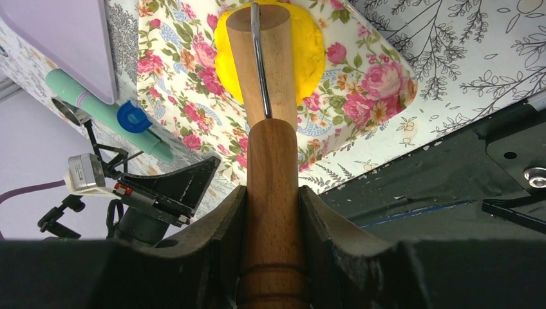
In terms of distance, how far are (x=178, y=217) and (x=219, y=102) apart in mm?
152

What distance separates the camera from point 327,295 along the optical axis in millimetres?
77

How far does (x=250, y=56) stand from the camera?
0.171m

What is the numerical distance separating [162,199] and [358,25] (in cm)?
29.0

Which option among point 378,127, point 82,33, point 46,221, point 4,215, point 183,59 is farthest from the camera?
point 4,215

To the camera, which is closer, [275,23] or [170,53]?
[275,23]

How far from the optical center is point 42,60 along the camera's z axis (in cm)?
50.1

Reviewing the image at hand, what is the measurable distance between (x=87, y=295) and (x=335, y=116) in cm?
22.3

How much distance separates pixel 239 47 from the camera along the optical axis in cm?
17.2

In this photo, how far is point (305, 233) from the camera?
0.375ft

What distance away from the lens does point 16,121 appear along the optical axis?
0.771 metres

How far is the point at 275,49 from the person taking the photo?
0.168m

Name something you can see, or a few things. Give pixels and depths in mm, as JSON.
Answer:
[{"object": "wooden rolling pin", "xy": [272, 148], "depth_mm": 143}, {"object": "floral board", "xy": [187, 84], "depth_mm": 312}]

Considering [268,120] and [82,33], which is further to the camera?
[82,33]

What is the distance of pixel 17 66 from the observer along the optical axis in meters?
0.607

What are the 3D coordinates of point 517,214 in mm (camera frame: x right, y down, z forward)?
(179, 42, 203)

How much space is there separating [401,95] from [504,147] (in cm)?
7.0

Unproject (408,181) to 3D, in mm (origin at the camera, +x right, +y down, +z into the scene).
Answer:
(119, 22, 247)
